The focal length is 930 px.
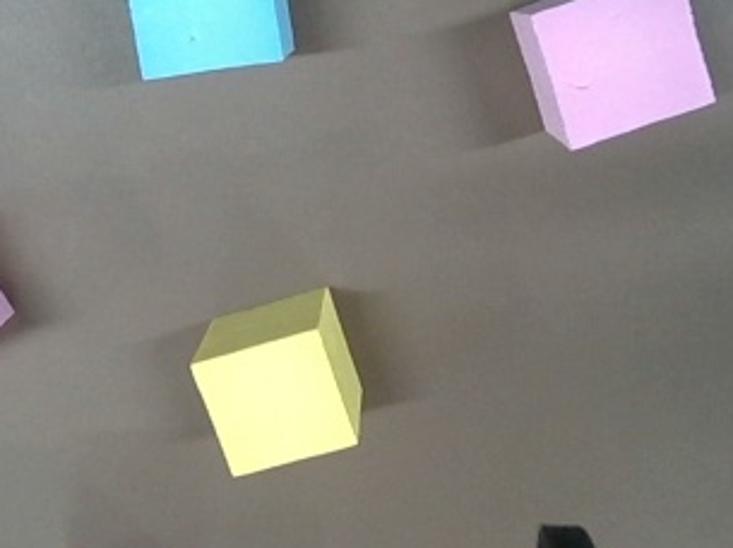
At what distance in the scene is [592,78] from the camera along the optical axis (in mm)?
384

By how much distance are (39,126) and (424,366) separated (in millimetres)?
229

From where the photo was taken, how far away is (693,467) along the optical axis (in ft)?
1.66

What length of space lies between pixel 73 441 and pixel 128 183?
0.488 feet

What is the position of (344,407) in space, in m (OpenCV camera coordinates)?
(-0.010, 0.061, 0.430)

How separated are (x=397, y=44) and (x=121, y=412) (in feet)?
0.79

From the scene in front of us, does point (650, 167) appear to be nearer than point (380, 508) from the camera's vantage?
Yes

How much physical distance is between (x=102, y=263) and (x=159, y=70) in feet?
0.42

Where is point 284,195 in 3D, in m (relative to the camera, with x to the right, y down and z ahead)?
(-0.041, -0.039, 0.461)

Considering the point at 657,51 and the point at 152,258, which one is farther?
the point at 152,258

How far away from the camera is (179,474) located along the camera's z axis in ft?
1.67

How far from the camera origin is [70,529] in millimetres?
521

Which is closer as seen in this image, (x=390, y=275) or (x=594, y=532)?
(x=390, y=275)

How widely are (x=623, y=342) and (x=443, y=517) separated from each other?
136 millimetres

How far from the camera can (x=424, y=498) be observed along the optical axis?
20.21 inches

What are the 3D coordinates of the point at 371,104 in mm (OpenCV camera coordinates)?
(2, -82, 447)

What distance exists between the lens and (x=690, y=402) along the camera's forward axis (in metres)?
0.49

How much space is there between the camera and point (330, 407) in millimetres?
429

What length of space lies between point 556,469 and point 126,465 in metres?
0.23

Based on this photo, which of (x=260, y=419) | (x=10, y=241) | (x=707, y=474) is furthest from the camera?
(x=707, y=474)

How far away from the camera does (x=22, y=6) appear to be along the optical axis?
0.43 m

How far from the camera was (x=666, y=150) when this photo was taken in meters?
0.45

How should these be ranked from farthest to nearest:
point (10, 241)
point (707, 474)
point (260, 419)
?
point (707, 474)
point (10, 241)
point (260, 419)
